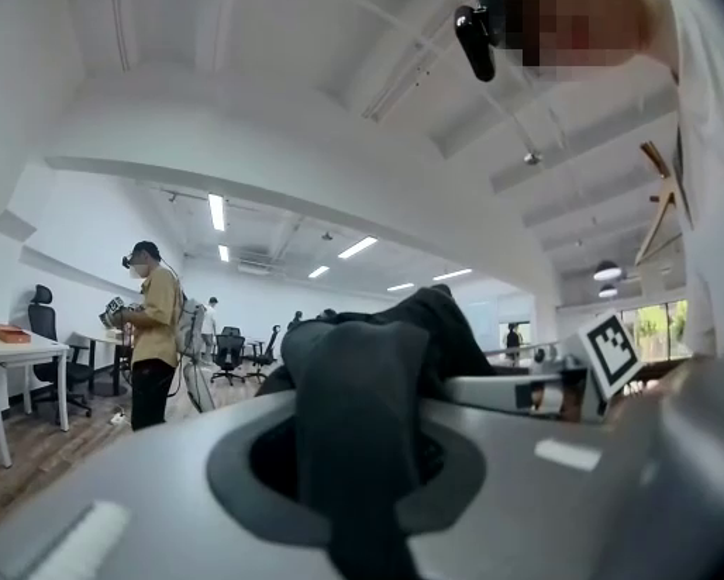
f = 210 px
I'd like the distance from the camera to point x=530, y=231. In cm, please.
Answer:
429.0 cm.
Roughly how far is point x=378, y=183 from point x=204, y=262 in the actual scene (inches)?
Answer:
201.6 in.
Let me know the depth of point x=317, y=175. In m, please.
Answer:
1.547 m.
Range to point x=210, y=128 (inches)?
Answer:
43.2 in.
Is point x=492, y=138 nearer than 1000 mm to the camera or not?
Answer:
No.
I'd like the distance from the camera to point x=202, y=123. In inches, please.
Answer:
41.7 in.
